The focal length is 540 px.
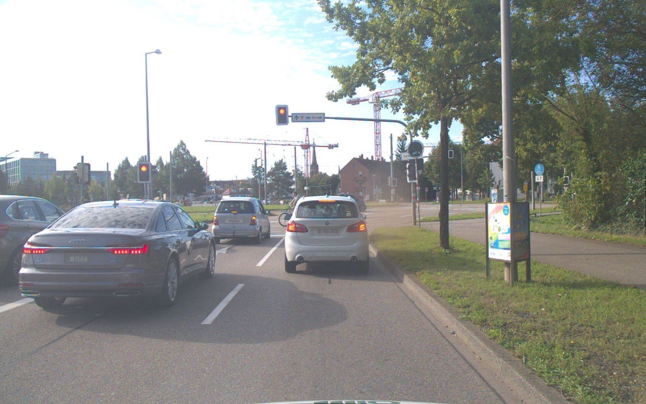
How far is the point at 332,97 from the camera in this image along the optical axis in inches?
570

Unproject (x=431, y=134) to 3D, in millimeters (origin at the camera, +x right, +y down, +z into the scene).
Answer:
(2985, -1786, 15747)

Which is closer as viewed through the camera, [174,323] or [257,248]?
[174,323]

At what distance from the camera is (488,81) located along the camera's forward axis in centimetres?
1193

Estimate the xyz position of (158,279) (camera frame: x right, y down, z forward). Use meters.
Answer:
(-2.15, 0.98, 6.90)

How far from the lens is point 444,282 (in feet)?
28.8

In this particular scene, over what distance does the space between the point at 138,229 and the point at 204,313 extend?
1412 mm

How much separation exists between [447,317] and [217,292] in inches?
156

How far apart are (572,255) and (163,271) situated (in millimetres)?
8867

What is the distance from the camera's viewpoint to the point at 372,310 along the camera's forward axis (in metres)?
7.54

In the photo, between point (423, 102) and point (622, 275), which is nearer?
point (622, 275)

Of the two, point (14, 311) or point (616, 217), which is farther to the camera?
point (616, 217)

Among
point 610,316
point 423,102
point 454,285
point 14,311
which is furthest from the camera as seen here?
point 423,102

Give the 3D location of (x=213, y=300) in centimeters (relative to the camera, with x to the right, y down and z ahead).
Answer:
(-176, 149, 833)

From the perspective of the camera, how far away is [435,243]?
1562cm

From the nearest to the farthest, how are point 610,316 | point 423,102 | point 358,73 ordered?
1. point 610,316
2. point 423,102
3. point 358,73

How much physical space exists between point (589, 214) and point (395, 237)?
584 cm

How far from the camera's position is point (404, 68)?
1022 cm

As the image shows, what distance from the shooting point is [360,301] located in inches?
325

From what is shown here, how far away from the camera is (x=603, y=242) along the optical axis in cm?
1379

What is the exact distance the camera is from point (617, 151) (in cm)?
1860

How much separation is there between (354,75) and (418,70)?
4.04 m

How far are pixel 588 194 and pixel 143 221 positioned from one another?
1349 cm
